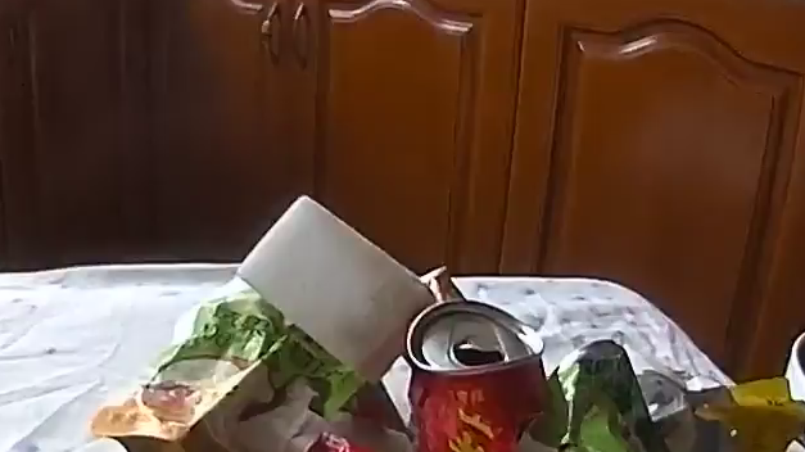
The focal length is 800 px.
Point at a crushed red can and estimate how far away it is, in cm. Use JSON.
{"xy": [479, 379], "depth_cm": 27.4}
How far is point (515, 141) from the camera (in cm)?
100.1
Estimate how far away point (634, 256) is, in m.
0.92
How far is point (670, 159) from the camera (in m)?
0.85
